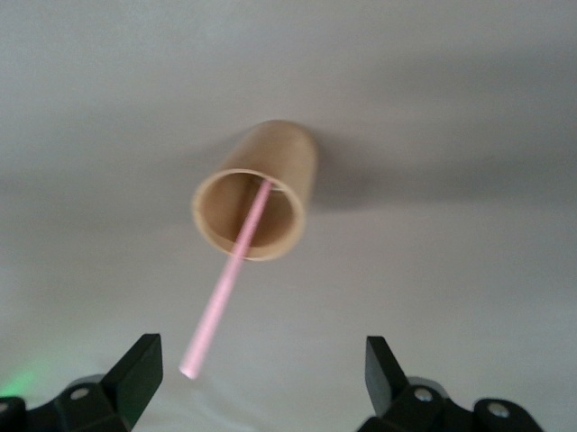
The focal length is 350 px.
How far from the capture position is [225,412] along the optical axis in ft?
2.12

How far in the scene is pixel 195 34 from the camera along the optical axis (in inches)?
12.85

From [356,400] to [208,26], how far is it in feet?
1.87

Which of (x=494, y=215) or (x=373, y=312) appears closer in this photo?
(x=494, y=215)

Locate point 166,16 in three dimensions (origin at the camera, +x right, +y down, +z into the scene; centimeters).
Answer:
(-11.6, -18.8, 32.3)

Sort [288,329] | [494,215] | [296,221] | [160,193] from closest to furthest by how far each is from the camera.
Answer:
[296,221] → [494,215] → [160,193] → [288,329]

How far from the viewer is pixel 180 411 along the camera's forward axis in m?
0.67

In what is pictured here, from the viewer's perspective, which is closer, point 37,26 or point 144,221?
point 37,26

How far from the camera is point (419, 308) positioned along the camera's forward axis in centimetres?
45.2

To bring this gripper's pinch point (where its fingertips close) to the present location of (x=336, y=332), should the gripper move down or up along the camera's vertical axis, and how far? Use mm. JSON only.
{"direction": "down", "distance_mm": 105}

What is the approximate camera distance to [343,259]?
0.43m

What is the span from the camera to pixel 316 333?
0.51 m

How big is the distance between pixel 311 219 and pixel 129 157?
22.4 cm

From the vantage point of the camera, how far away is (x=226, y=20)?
316mm

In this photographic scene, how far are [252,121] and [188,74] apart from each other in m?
0.08

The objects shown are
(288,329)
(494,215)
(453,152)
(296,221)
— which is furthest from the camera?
(288,329)

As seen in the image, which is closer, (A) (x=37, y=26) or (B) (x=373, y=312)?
(A) (x=37, y=26)

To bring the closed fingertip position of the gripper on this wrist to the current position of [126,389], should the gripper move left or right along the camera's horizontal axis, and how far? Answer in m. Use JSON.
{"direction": "left", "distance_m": 0.045}

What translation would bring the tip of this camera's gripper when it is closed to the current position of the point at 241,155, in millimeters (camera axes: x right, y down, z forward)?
(-31, -112, 127)

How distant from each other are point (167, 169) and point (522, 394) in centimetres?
58.4

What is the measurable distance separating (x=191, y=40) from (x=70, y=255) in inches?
14.05

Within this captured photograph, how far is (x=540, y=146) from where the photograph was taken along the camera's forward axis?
0.33 metres

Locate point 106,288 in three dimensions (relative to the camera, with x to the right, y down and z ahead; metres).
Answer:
(-0.278, 0.107, 0.522)

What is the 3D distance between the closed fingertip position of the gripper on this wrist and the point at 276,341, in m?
0.39

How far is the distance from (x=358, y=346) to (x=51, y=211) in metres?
0.46

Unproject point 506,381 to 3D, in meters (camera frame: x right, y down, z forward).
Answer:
(0.308, 0.235, 0.495)

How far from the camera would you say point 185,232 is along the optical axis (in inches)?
17.65
